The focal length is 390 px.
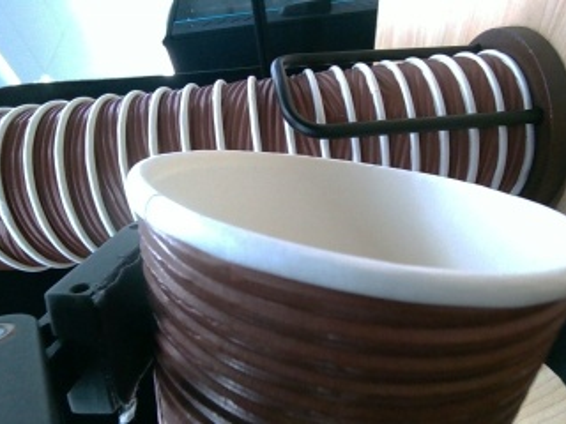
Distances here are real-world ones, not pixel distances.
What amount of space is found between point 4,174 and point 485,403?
0.658ft

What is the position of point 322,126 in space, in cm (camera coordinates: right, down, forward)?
(1.7, -3.6, 16.0)

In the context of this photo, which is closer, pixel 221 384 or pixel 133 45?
pixel 221 384

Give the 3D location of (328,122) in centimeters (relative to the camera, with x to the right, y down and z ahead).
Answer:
(2.0, -4.0, 17.2)

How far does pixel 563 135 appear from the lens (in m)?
0.161

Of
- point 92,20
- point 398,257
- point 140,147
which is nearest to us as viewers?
point 398,257

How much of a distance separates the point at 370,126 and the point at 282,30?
55.60 inches

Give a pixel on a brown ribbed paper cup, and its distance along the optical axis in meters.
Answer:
[356, 292], 0.045 meters

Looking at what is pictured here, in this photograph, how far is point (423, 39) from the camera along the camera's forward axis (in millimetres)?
313

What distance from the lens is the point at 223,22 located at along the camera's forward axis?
142.8 cm

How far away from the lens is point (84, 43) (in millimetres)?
2393

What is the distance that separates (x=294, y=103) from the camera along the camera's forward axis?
17.6 centimetres

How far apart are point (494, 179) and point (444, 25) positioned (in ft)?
0.498

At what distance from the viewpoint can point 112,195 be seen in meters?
0.176

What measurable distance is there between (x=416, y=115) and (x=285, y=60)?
0.071m

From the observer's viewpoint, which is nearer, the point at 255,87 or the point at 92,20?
the point at 255,87

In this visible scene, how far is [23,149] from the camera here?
176 millimetres

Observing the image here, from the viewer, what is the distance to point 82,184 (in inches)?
6.92
